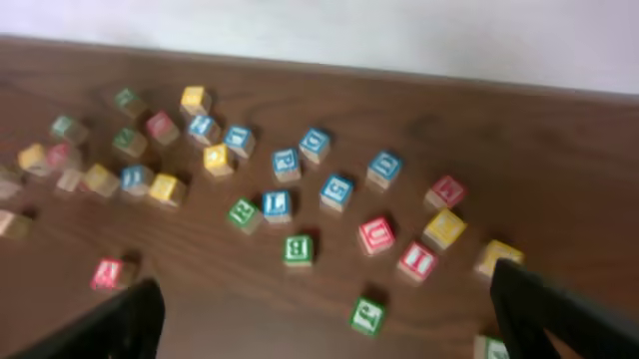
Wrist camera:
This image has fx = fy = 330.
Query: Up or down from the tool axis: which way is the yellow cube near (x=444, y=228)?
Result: Down.
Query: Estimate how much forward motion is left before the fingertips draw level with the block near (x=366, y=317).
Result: 17.0 cm.
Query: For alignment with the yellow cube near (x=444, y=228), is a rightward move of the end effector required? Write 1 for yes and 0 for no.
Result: 1
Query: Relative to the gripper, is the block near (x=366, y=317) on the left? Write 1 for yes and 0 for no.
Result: 0
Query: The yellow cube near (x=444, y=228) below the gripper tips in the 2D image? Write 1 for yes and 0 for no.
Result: 0.
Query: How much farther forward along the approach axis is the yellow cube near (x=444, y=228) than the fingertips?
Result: 22.7 cm.
